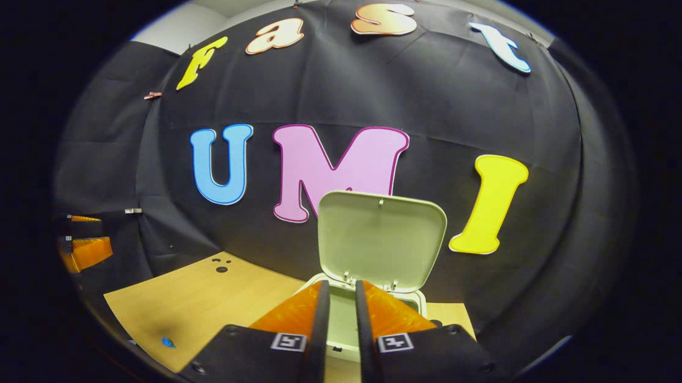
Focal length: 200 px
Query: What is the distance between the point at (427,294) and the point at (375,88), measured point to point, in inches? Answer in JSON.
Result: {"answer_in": 27.5}
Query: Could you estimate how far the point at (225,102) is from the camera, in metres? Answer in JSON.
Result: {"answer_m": 0.508}
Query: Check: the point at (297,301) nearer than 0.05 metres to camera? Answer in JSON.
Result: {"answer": false}
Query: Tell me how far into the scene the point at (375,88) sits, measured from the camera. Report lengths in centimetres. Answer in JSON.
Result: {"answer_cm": 40.4}
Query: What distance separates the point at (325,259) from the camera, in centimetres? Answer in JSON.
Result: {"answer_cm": 32.7}
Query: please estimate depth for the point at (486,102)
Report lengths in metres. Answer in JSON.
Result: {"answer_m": 0.325}
